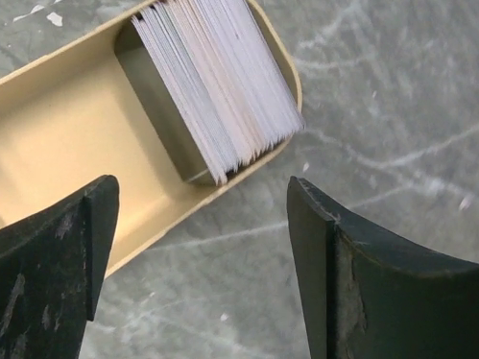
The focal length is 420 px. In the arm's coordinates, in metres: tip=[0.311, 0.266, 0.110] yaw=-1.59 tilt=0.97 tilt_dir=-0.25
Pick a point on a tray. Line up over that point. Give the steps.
Tray: pixel (53, 129)
Spot straight below the gripper: (154, 176)
Gap right in the picture ≈ -0.057 m
Gap up in the picture ≈ 0.027 m
Picture right, in the arm's axes = (cos(yaw), sin(yaw)) = (cos(-1.59), sin(-1.59)) = (-0.019, -1.000)
Picture up, in the arm's axes = (-sin(yaw), cos(yaw)) = (1.000, -0.019)
Move = gap right × picture right + gap up × picture up = -0.057 × (-0.019, -1.000) + 0.027 × (1.000, -0.019) = (0.028, 0.056) m
Goal = tip + move = (0.311, 0.266) + (0.028, 0.056) = (0.339, 0.322) m
Length of the move = √(0.028² + 0.056²) = 0.063 m
Lined up already (within 0.02 m)? 0.063 ≥ 0.02, so no
